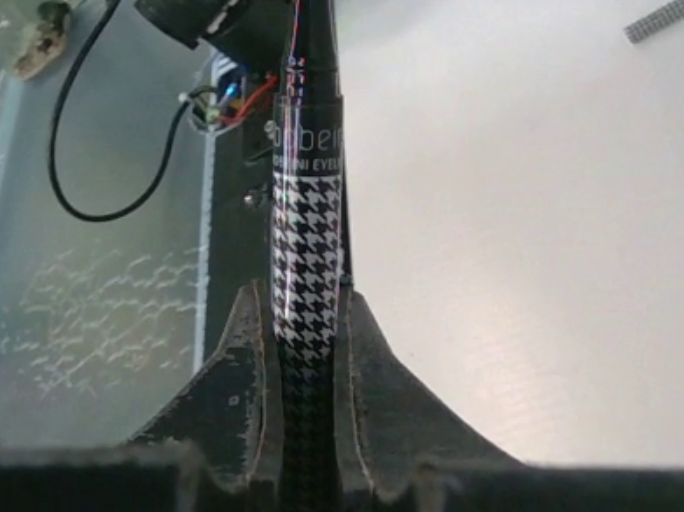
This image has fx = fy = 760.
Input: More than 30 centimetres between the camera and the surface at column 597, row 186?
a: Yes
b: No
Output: a
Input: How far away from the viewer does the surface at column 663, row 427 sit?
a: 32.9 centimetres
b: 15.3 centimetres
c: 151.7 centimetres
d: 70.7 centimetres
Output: a
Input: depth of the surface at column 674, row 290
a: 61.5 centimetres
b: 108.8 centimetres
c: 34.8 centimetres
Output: c
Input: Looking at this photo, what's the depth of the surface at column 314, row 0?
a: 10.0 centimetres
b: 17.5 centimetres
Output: a
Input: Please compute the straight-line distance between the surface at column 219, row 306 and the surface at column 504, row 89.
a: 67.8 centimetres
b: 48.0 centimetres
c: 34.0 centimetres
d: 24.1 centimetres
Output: d
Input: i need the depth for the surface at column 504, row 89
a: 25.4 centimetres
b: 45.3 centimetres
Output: b
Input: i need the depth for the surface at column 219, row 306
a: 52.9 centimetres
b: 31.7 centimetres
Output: a
